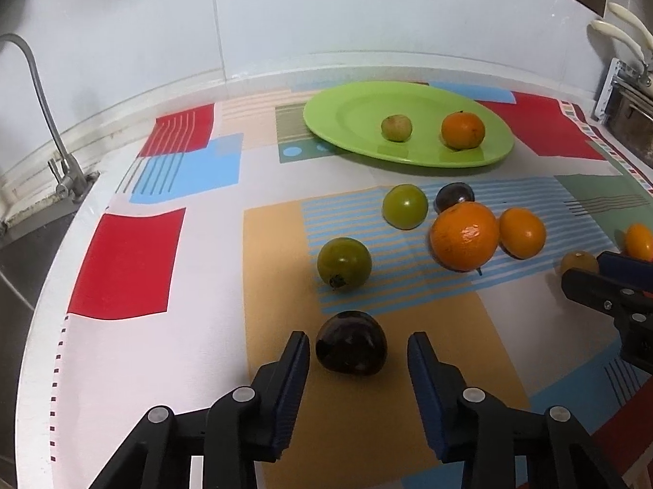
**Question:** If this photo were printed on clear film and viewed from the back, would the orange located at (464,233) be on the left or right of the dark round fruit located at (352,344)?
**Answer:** Left.

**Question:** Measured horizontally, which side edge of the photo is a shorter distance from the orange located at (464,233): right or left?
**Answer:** Right.

